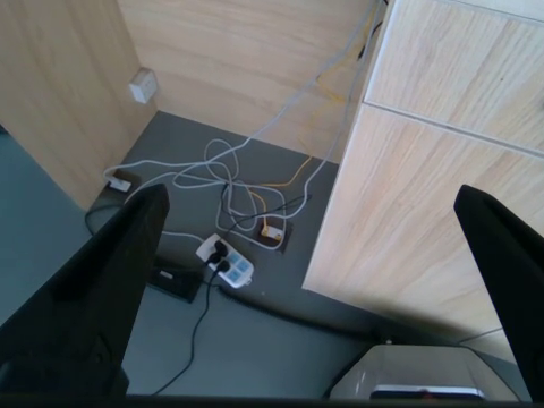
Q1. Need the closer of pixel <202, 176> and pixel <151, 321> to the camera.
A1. pixel <151, 321>

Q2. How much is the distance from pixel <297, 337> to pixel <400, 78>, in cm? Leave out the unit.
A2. 75.6

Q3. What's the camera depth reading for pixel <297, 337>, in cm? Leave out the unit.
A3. 95.6

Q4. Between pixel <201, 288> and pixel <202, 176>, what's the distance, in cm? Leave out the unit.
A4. 34.2

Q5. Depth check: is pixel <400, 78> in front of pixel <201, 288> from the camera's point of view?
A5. Yes

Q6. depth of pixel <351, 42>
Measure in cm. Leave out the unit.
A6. 82.0

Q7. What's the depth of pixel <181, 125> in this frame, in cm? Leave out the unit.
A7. 124.2

